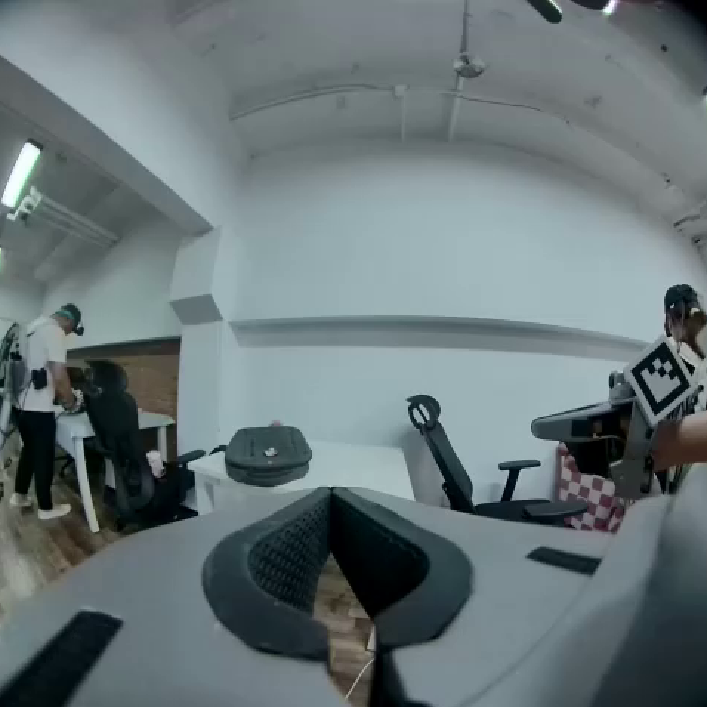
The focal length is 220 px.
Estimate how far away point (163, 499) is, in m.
0.965
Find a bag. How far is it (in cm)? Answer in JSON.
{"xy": [265, 463], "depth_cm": 68.2}
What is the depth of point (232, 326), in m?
1.451
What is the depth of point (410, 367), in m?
1.298
